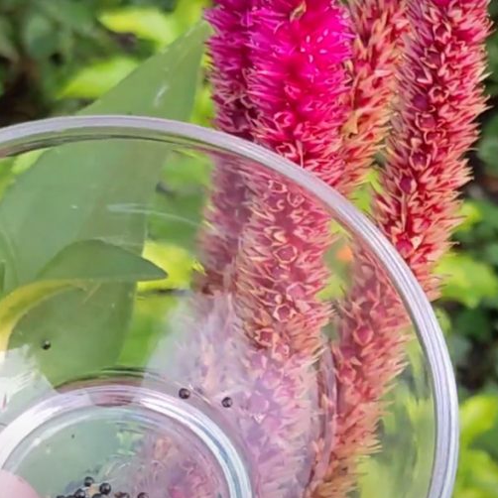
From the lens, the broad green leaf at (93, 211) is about 333 mm away.
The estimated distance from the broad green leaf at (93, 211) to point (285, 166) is 61 mm.
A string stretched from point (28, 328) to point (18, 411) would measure 27 mm.
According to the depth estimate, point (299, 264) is 303 mm from the camera.
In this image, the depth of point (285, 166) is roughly 293 mm.
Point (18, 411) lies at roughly 352 mm from the camera.
